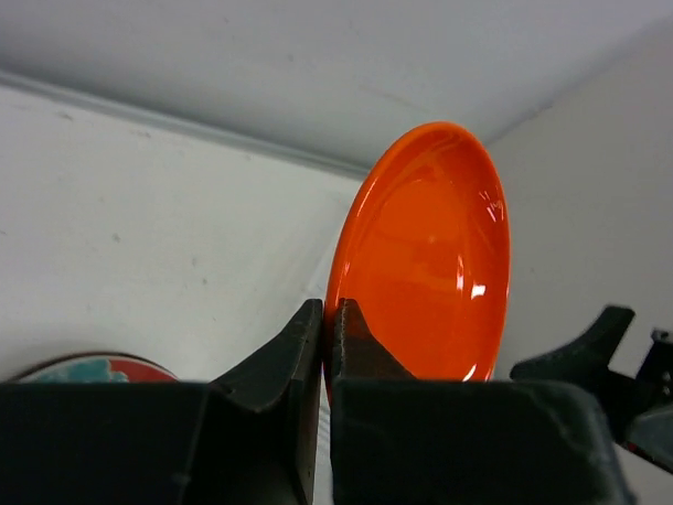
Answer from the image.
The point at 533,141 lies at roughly thirty-two inches from the camera.
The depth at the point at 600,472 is one inch.
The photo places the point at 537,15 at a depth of twenty-four inches.
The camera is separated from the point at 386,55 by twenty-four inches.
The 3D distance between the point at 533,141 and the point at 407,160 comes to thirty inches.
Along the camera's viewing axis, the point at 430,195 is eight inches out.
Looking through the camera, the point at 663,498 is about twenty-five inches away.
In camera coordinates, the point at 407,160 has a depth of seven inches.
